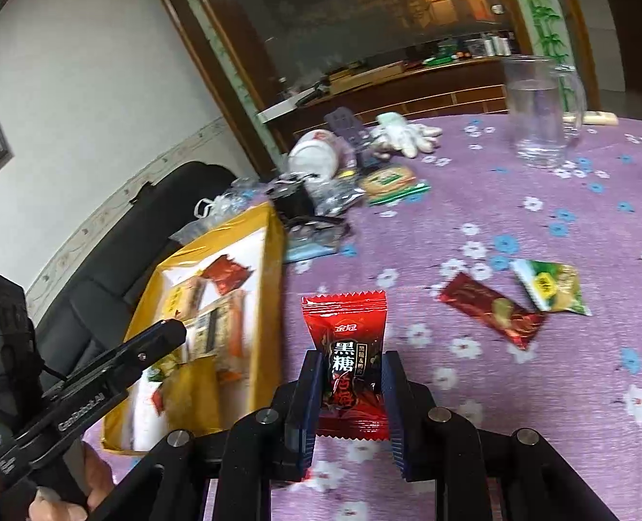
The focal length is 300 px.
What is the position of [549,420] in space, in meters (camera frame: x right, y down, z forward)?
(0.132, 0.092, 0.116)

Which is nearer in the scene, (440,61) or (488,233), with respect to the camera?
(488,233)

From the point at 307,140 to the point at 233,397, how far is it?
42.3cm

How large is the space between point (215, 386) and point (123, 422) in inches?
7.04

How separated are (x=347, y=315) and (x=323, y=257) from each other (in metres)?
0.220

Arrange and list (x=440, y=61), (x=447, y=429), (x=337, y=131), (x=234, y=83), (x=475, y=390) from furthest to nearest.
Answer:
1. (x=234, y=83)
2. (x=440, y=61)
3. (x=337, y=131)
4. (x=475, y=390)
5. (x=447, y=429)

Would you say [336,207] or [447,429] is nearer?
[447,429]

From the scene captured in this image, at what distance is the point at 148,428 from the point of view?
247mm

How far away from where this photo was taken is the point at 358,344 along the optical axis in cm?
12.0

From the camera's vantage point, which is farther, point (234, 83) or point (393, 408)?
point (234, 83)

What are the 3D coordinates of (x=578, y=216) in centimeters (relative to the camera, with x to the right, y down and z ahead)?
(25.7, -5.2, 21.5)

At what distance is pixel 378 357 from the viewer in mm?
117

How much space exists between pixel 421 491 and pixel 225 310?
0.820 ft

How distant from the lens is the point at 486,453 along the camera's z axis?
0.185 feet

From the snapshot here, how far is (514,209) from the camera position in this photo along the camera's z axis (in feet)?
0.865

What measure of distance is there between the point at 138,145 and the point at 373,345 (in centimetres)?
168.7

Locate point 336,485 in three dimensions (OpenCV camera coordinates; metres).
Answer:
(0.006, 0.137, 0.144)

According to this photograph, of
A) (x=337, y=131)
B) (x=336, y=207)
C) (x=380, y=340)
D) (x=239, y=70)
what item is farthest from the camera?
(x=239, y=70)

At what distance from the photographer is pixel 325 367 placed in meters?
0.118

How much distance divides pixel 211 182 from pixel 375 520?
1513 mm

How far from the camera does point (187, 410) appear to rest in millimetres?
194

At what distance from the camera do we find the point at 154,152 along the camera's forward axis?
4.507 ft

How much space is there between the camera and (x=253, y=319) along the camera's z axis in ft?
0.994
